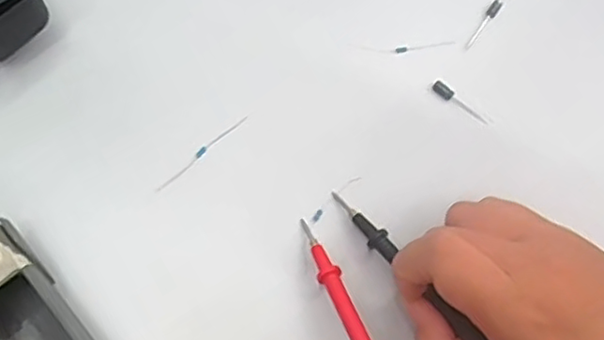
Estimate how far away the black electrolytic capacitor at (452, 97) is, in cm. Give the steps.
Edges: (435, 80), (486, 124)
Actual span ≈ 3.4 cm
Span in pixels = √((486 − 435)² + (124 − 80)²) = 67 px
Focal length ≈ 630 px
Distance = focal length × actual span / span in pixels = 630 × 3.4 / 67 = 32.0 cm
